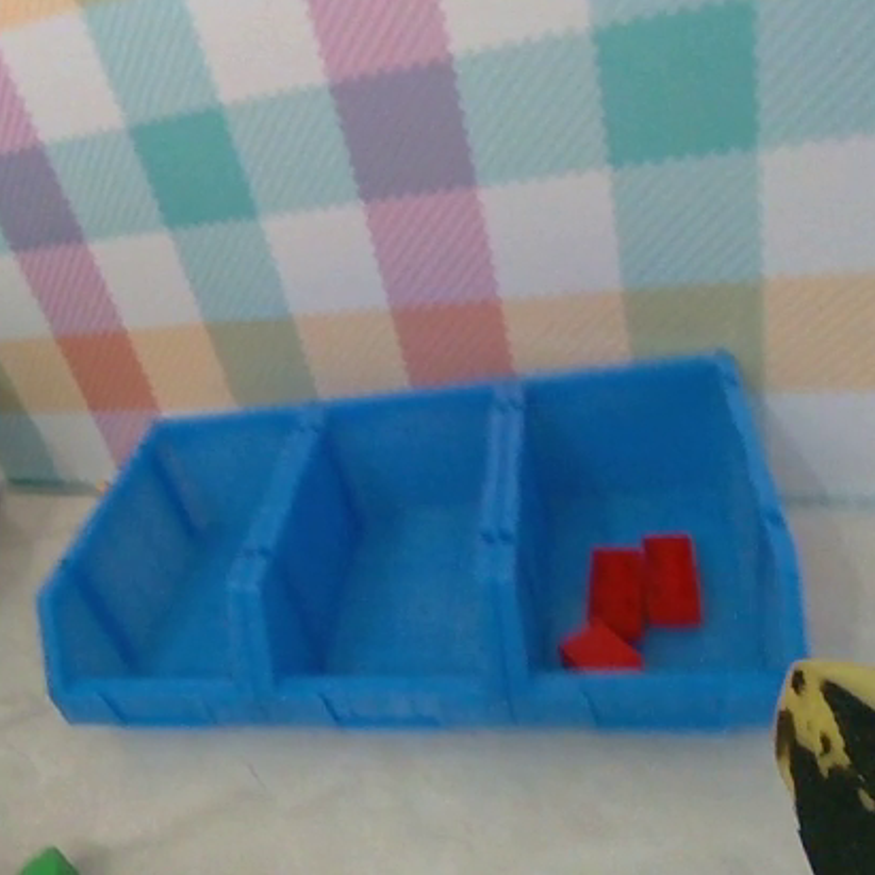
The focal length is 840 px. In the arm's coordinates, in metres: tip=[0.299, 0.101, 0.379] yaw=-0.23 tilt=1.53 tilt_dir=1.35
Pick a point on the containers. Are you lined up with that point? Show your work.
Containers: at (320, 697)
Where the gripper would land if it went straight down: below the image
Error right in the image: about -0.100 m
Error up in the image: about 0.282 m
Image right, in the arm's axes = (cos(yaw), sin(yaw)) = (cos(-0.23), sin(-0.23)) = (0.974, -0.228)
Image up, in the arm's axes = (-sin(yaw), cos(yaw)) = (0.228, 0.974)
Move = error right * image right + error up * image up = -0.100 * (0.974, -0.228) + 0.282 * (0.228, 0.974) = (-0.033, 0.297) m
New position = tip + move = (0.299, 0.101) + (-0.033, 0.297) = (0.266, 0.398) m
Distance to move = sqrt((-0.033)^2 + 0.297^2) = 0.299 m
Lined up (within 0.02 m)? 0.299 >= 0.02, so no
